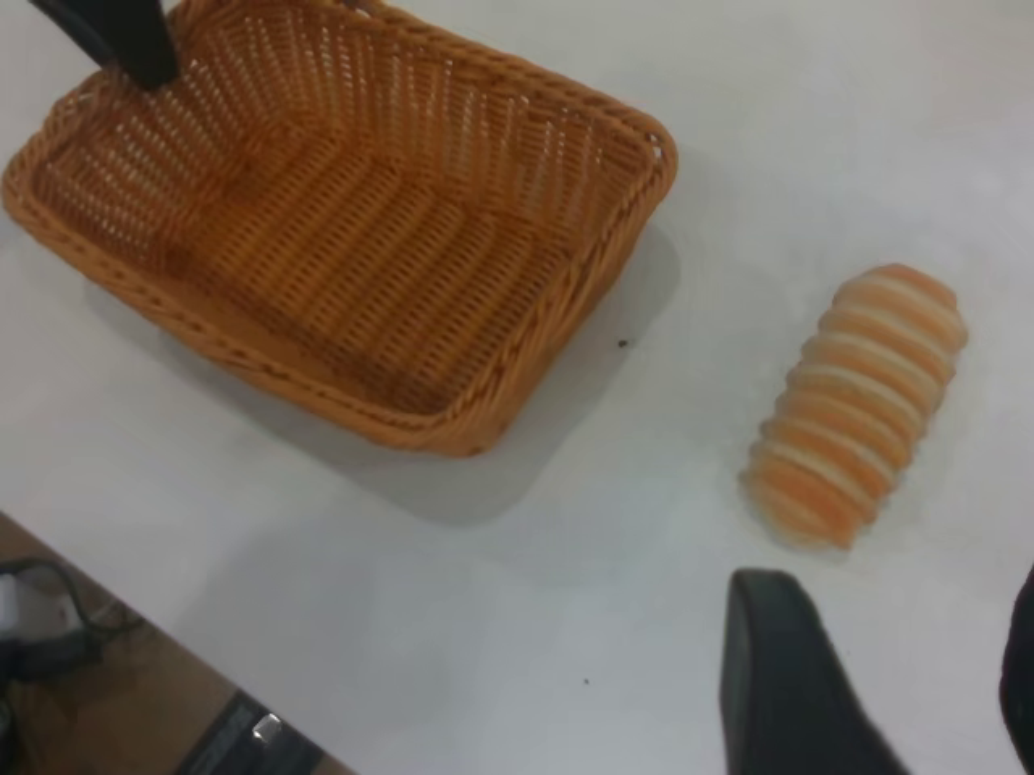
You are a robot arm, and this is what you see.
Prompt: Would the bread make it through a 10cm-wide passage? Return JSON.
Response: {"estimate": true}

